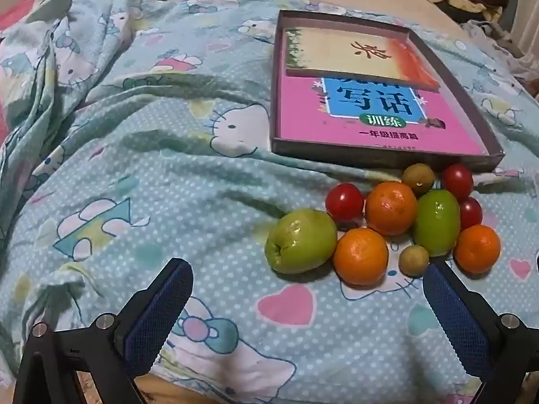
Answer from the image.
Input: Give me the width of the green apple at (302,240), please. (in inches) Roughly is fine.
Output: I'd estimate 2 inches.
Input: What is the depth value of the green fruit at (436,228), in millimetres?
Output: Its depth is about 191 millimetres.
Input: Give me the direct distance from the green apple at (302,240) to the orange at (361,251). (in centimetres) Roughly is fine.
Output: They're about 4 centimetres apart.
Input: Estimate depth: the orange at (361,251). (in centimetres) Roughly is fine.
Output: It's about 17 centimetres away.
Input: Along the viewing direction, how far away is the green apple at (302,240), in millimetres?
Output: It's 160 millimetres away.
